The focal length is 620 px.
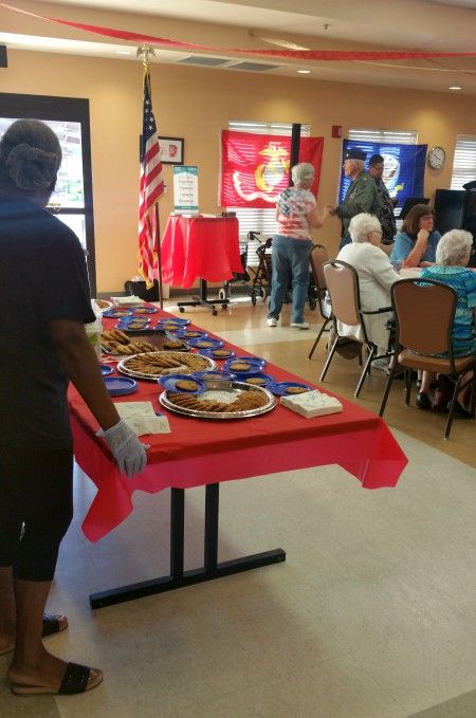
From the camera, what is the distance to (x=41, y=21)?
18.2 ft

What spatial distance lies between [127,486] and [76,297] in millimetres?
506

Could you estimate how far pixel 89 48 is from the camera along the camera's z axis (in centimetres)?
614

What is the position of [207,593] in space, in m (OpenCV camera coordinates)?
(-0.10, 0.79, 2.08)

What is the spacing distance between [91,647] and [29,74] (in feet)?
20.3

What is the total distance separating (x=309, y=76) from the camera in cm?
776

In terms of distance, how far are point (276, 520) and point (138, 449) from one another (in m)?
1.24

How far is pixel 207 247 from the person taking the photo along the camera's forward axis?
649 centimetres

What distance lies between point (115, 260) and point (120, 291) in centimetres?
38

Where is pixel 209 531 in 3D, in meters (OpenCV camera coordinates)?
(-0.10, 0.60, 2.12)

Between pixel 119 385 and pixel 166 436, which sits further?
pixel 119 385

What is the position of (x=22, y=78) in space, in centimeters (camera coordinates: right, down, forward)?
(-223, -290, 637)

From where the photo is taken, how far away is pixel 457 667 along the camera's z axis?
179 centimetres

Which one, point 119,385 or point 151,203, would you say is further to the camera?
point 151,203

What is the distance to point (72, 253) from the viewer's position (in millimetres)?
1347

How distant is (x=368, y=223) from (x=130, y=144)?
3.97 metres

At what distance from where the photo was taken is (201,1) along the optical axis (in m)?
5.32

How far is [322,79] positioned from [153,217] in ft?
13.7

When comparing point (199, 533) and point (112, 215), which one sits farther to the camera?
point (112, 215)

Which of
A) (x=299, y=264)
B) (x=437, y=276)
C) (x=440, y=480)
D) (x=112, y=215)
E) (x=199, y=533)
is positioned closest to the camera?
(x=199, y=533)

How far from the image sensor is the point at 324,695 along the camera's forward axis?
167 cm

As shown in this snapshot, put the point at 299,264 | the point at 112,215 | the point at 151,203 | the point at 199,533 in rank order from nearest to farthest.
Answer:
the point at 199,533 < the point at 151,203 < the point at 299,264 < the point at 112,215

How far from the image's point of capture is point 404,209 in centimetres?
840
